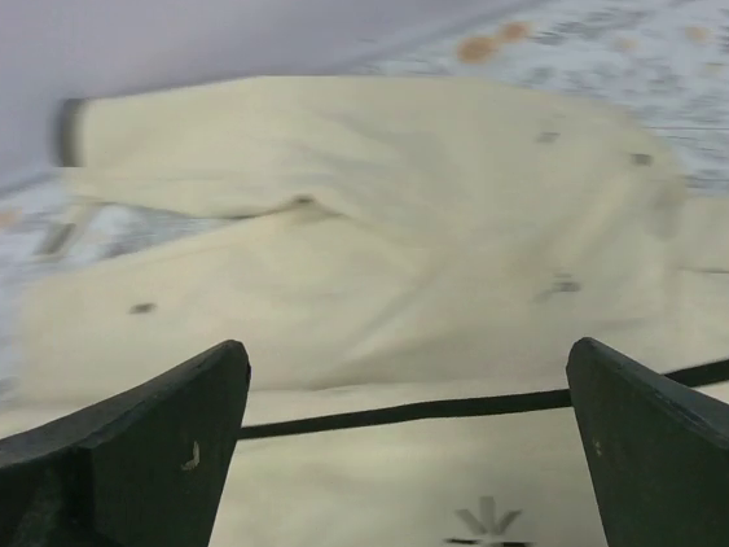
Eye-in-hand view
Only counting the approach direction, the cream fabric seen at 475,230 is forward of the fingertip plane by 9 in.
The sideways correction needed to align the end effector with the cream fabric seen at 475,230 is 2 in to the right.
